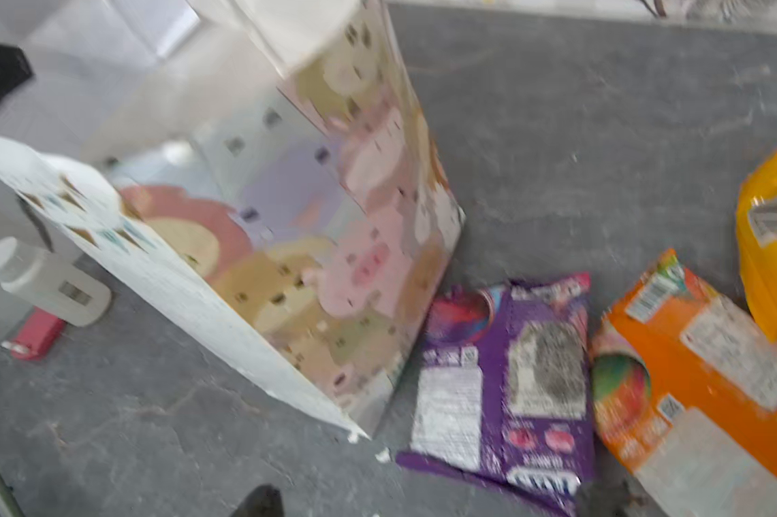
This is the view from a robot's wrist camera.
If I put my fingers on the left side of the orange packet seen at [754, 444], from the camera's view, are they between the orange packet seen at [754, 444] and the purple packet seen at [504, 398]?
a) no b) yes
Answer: b
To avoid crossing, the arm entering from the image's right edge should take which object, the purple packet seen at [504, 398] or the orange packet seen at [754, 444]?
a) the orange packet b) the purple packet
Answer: a
